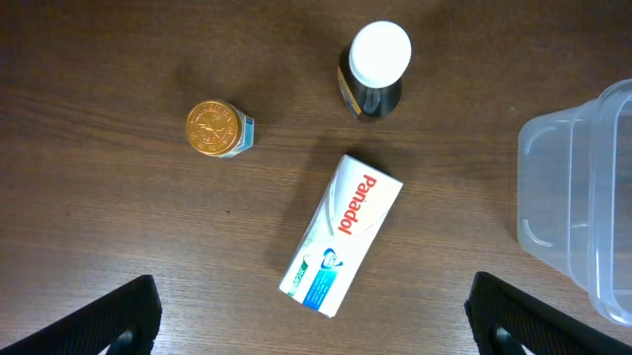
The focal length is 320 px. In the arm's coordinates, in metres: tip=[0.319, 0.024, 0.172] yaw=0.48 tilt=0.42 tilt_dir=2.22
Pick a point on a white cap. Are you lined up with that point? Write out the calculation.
White cap: pixel (380, 45)
Spot straight below the gripper: (330, 213)
Gap right in the image ≈ 0.026 m
Gap up in the image ≈ 0.098 m
Image right, in the arm's axes = (cos(yaw), sin(yaw)) = (cos(0.48), sin(0.48)) = (0.887, 0.462)
Image up, in the arm's axes = (-sin(yaw), cos(yaw)) = (-0.462, 0.887)
Move = gap right × image right + gap up × image up = 0.026 × (0.887, 0.462) + 0.098 × (-0.462, 0.887) = (-0.022, 0.099) m
New position = tip + move = (0.319, 0.024) + (-0.022, 0.099) = (0.297, 0.123) m
Distance to move = √((-0.022)² + 0.099²) = 0.101 m
Lined up (within 0.02 m)? 0.101 ≥ 0.02, so no
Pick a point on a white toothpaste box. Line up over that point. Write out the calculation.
White toothpaste box: pixel (362, 190)
Spot straight below the gripper: (330, 213)
Gap right in the image ≈ 0.024 m
Gap up in the image ≈ 0.018 m
Image right, in the arm's axes = (cos(yaw), sin(yaw)) = (cos(0.48), sin(0.48)) = (0.887, 0.462)
Image up, in the arm's axes = (-sin(yaw), cos(yaw)) = (-0.462, 0.887)
Move = gap right × image right + gap up × image up = 0.024 × (0.887, 0.462) + 0.018 × (-0.462, 0.887) = (0.013, 0.027) m
New position = tip + move = (0.319, 0.024) + (0.013, 0.027) = (0.332, 0.051) m
Distance to move = √(0.013² + 0.027²) = 0.030 m
Lined up before the move (within 0.02 m)? 0.030 ≥ 0.02, so no
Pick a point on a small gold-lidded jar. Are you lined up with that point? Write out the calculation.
Small gold-lidded jar: pixel (220, 128)
Spot straight below the gripper: (330, 213)
Gap right in the image ≈ -0.078 m
Gap up in the image ≈ 0.062 m
Image right, in the arm's axes = (cos(yaw), sin(yaw)) = (cos(0.48), sin(0.48)) = (0.887, 0.462)
Image up, in the arm's axes = (-sin(yaw), cos(yaw)) = (-0.462, 0.887)
Move = gap right × image right + gap up × image up = -0.078 × (0.887, 0.462) + 0.062 × (-0.462, 0.887) = (-0.098, 0.019) m
New position = tip + move = (0.319, 0.024) + (-0.098, 0.019) = (0.221, 0.043) m
Distance to move = √((-0.098)² + 0.019²) = 0.100 m
Lined up (within 0.02 m)? 0.100 ≥ 0.02, so no
